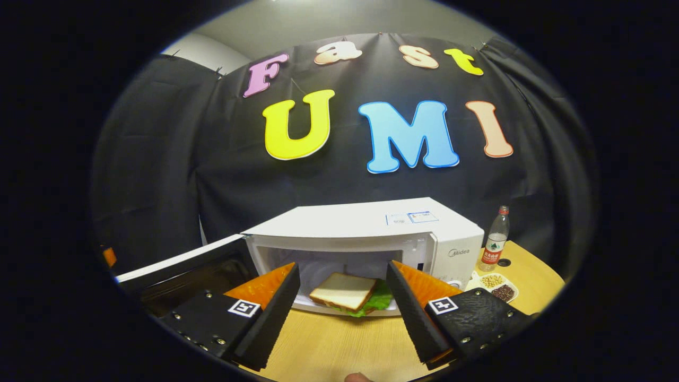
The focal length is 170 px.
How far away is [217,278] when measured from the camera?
182 millimetres

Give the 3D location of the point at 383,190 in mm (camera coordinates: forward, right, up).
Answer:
(549, 136, 15)

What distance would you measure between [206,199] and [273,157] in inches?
18.26

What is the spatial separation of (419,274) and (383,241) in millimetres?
103

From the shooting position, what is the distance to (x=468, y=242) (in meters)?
0.171

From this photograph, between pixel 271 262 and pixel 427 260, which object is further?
pixel 271 262

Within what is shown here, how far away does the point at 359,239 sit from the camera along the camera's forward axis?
0.222m

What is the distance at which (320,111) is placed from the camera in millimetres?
580

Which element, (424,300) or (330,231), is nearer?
(424,300)

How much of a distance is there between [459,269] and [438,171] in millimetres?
429

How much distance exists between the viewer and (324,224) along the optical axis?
302mm

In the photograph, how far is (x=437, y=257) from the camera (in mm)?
181

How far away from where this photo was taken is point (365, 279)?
0.308 metres

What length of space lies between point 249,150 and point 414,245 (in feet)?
2.343

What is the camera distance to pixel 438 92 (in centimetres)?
49.6

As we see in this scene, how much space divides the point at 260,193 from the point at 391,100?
664 mm

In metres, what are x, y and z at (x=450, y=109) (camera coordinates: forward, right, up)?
(0.491, 0.425, 0.381)

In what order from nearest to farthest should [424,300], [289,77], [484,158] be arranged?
1. [424,300]
2. [484,158]
3. [289,77]

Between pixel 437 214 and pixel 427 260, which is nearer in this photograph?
pixel 427 260

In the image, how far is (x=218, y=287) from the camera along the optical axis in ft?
0.577

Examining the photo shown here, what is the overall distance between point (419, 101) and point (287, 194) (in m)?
0.656

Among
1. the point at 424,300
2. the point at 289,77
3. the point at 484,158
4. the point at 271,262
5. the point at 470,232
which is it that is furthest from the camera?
the point at 289,77

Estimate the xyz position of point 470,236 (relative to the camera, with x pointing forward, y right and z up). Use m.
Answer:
(0.170, 0.167, -0.062)
